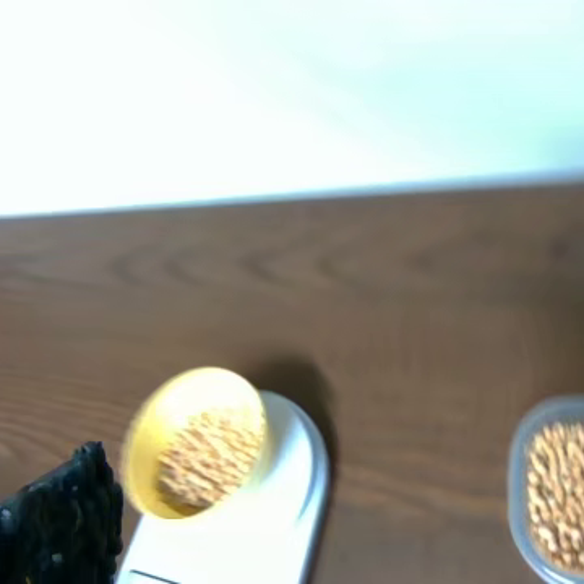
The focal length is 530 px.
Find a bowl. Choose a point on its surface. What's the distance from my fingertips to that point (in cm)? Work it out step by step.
Where the fingertips would meet: pixel (357, 482), depth ~ 9.5 cm
Bowl: pixel (210, 388), depth ~ 43.4 cm
Ahead = object depth - fingertip depth = 43.4 - 9.5 = 33.9 cm
Right of the fingertips ~ -12.2 cm
Down from the fingertips ~ 4.7 cm
Distance = sqrt(ahead**2 + right**2 + down**2) = sqrt(33.9**2 + (-12.2)**2 + 4.7**2) = 36.3 cm
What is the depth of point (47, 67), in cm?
55.7
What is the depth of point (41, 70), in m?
0.56
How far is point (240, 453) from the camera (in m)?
0.42
